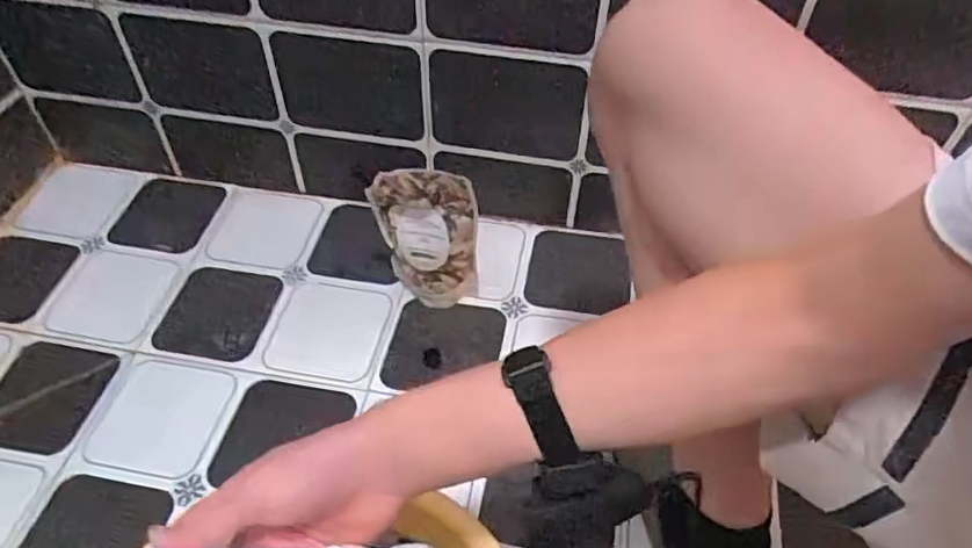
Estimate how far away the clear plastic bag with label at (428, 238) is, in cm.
78.5
